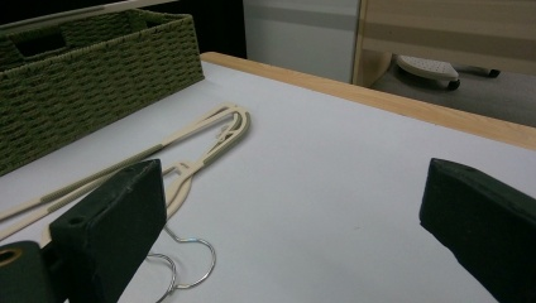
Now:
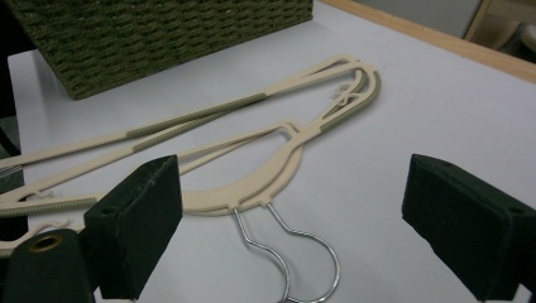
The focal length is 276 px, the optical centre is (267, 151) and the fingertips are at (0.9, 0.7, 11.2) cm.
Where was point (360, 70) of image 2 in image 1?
[237, 112]
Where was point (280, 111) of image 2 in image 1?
[174, 156]
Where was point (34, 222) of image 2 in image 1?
out of view
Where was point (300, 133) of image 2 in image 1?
[189, 168]
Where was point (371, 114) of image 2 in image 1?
[244, 145]
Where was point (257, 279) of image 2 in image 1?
[153, 280]
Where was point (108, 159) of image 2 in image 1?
[24, 224]
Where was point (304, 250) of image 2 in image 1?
[190, 252]
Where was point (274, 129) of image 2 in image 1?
[170, 170]
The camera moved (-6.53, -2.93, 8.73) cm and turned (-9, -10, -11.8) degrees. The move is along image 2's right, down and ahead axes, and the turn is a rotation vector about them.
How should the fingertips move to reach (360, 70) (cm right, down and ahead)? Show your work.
Same point in image 1: (237, 112)
Lens distortion: small
Corrected for the turn = (237, 112) rotated by (9, 10, 11.8) degrees = (298, 66)
Disparity in x = 298 − 360 = -62 px
Pixels from centre = 298 − 267 = 31 px
Depth = (focal length × move right − pixels from centre × move ahead) / disparity = (276 × (-6.53) − 31 × 8.73) / (-62) = (-1802.28 − 270.63) / (-62) = -2072.91 / (-62) = 33.4 cm
Right of the camera ≈ 11.4 cm
Down from the camera ≈ -9.9 cm
From the fingertips = (right, down, depth) − fingertips = (11.4, -9.9, 33.4) − (0.9, 0.7, 11.2) = (10.5, -10.6, 22.2) cm
Between the fingers? no
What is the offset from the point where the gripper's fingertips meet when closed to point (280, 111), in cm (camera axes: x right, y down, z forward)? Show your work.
Same point in image 1: (174, 156)
Lens distortion: small
Corrected for the turn = (174, 156) rotated by (9, 10, 11.8) degrees = (229, 99)
Disparity in x = 229 − 280 = -51 px
Pixels from centre = 229 − 267 = -38 px
Depth = (focal length × move right − pixels from centre × move ahead) / disparity = (276 × (-6.53) − (-38) × 8.73) / (-51) = (-1802.28 − (-331.74)) / (-51) = -1470.54 / (-51) = 28.8 cm
Right of the camera = (x − centre x) × depth / focal length = (280 − 267) × 28.8 / 276 = 1.4 cm
Down from the camera = (y − centre y) × depth / focal length = (111 − 151) × 28.8 / 276 = -4.2 cm
From the fingertips = (right, down, depth) − fingertips = (1.4, -4.2, 28.8) − (0.9, 0.7, 11.2) = (0.5, -4.9, 17.6) cm
Between the fingers? no
